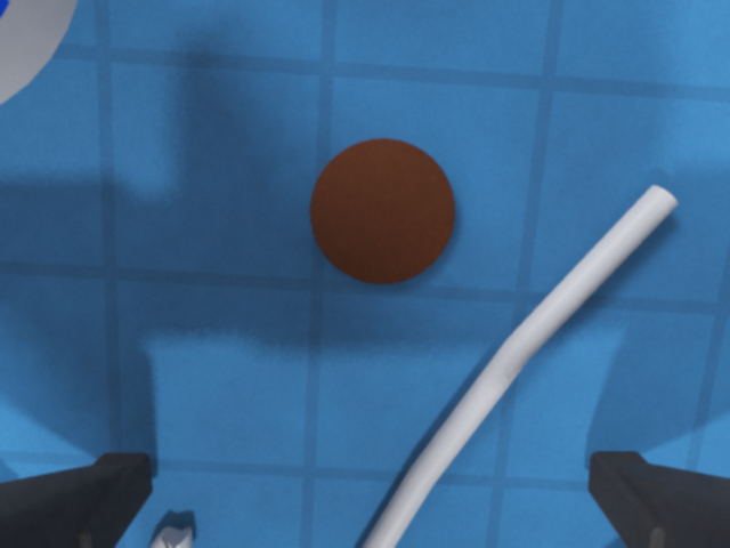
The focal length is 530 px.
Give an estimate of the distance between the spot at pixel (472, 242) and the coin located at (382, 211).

18 millimeters.

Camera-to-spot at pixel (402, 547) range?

109 millimeters.

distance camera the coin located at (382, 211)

93 millimeters.

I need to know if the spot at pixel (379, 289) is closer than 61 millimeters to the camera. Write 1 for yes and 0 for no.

0

